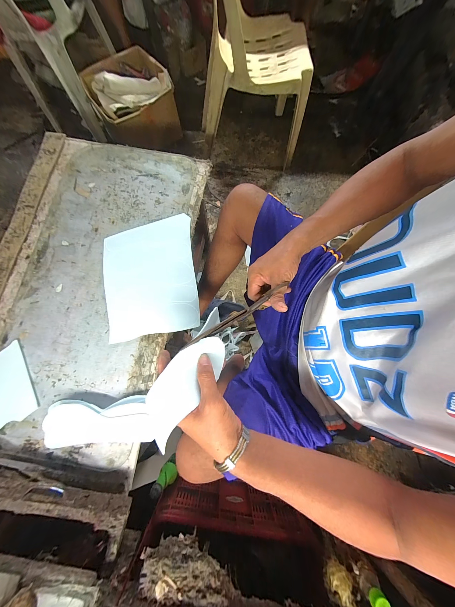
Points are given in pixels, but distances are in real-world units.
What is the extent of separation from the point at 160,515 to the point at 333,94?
2.175 m

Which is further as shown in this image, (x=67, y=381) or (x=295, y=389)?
(x=67, y=381)

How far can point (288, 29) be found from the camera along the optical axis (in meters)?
0.805

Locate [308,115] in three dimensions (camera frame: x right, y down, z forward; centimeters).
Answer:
(47.7, -111.2, 118.8)

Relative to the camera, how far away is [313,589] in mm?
555

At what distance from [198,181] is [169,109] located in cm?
74.6

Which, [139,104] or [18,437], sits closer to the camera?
[18,437]

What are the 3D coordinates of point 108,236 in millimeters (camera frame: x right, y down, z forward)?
(-339, -192, 570)

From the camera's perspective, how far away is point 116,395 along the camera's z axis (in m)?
0.489

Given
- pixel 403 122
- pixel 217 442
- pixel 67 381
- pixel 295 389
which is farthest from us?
pixel 403 122

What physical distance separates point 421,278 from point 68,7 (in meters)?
1.511

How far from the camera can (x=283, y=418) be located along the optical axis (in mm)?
419

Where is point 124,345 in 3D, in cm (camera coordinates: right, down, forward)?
(-26.4, 10.6, 51.2)

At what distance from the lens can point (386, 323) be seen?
11.01 inches

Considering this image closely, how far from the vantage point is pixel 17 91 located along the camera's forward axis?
47.74 inches

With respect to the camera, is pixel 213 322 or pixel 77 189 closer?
pixel 213 322

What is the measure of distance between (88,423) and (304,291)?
1.878 ft

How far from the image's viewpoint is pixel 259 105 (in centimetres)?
111.5

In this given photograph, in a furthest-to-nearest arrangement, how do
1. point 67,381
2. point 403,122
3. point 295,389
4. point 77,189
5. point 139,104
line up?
point 403,122
point 139,104
point 77,189
point 67,381
point 295,389

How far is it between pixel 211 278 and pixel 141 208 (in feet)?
0.958

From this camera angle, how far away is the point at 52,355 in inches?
19.90

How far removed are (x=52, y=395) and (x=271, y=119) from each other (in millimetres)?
1680

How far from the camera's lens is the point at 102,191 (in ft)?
1.959
